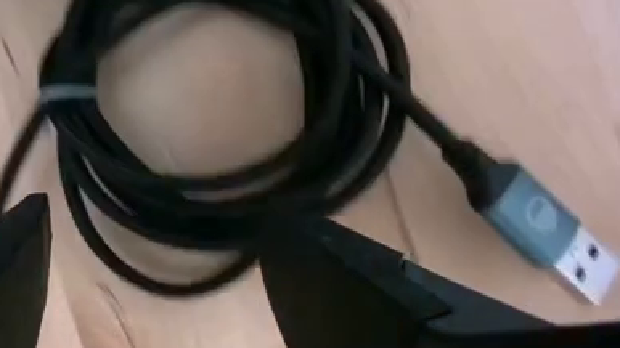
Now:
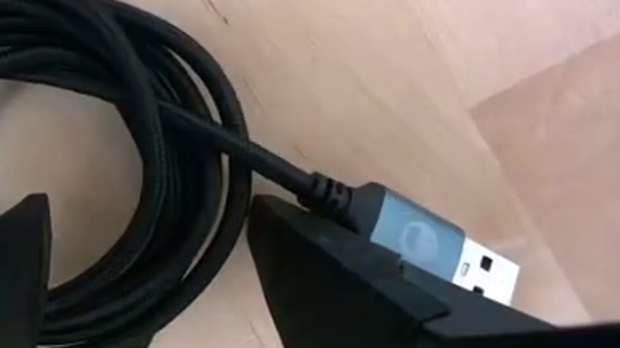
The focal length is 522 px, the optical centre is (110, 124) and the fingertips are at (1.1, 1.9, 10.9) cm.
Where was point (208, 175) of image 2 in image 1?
[369, 111]
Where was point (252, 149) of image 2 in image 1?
[413, 101]
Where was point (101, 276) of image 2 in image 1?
[253, 180]
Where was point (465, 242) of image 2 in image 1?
[578, 230]
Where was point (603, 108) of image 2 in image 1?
out of view
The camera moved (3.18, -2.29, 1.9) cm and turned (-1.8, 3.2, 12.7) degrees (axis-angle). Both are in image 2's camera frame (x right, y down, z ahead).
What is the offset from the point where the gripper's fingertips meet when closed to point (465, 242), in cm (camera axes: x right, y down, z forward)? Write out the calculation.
In image 1: (578, 230)
Lens distortion: small
Without the rotation = (578, 230) rotated by (1.8, -3.2, -12.7) degrees = (536, 112)
Disparity in y = 112 - 242 = -130 px
Pixels from centre = 112 - 124 = -12 px
Depth = (focal length × move down - pixels from centre × move ahead) / disparity = (522 × (-2.29) - (-12) × 1.9) / (-130) = (-1195.38 - (-22.8)) / (-130) = -1172.58 / (-130) = 9.0 cm
Right of the camera = (x - centre x) × depth / focal length = (465 - 110) × 9.0 / 522 = 6.1 cm
Down from the camera = (y - centre y) × depth / focal length = (242 - 124) × 9.0 / 522 = 2.0 cm
Offset = (right, down, depth) - fingertips = (6.1, 2.0, 9.0) - (1.1, 1.9, 10.9) = (5.0, 0.1, -1.9) cm
If I closed now, would that point be between the fingertips? no
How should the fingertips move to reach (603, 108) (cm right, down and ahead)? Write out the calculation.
In image 1: out of view, so can't triangulate
Estimated depth ≈ 9.4 cm
Right of the camera ≈ 9.0 cm
Down from the camera ≈ -0.3 cm
Offset = (right, down, depth) - fingertips = (9.0, -0.3, 9.4) - (1.1, 1.9, 10.9) = (7.9, -2.2, -1.5) cm
If I closed now, would that point be between the fingertips? no
